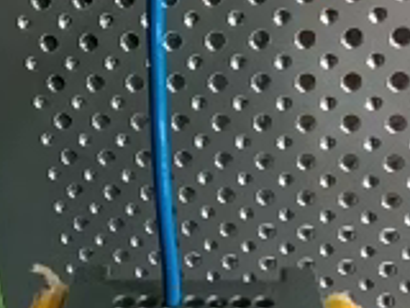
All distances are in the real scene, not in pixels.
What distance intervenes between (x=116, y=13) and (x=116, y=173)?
0.266ft

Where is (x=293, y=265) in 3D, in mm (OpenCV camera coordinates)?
(45, 57, 389)

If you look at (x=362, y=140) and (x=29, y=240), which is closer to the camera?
(x=362, y=140)

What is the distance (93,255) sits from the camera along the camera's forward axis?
0.411 metres

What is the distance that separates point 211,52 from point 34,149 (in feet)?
0.349

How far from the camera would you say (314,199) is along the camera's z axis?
1.218ft

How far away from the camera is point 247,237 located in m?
0.384

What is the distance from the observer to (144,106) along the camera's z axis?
0.360m

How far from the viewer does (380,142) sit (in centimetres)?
34.9

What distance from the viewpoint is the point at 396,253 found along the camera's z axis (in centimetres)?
37.2

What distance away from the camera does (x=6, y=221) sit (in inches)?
16.18

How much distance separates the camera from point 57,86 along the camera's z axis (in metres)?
0.368

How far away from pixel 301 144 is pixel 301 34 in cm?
5.1

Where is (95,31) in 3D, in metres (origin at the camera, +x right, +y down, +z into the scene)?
(-0.049, -0.054, 0.349)

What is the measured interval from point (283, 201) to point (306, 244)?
0.027 meters

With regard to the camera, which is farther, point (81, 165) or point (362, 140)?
point (81, 165)

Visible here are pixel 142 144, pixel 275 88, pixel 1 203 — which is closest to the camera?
pixel 275 88

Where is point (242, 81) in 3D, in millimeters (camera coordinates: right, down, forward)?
(16, -32, 346)

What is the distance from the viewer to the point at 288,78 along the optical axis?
342mm

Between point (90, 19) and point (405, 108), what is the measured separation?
144mm

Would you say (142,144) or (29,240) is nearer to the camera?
(142,144)

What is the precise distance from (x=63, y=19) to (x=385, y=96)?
0.483ft

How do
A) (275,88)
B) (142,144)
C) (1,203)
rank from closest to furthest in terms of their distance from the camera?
(275,88) < (142,144) < (1,203)
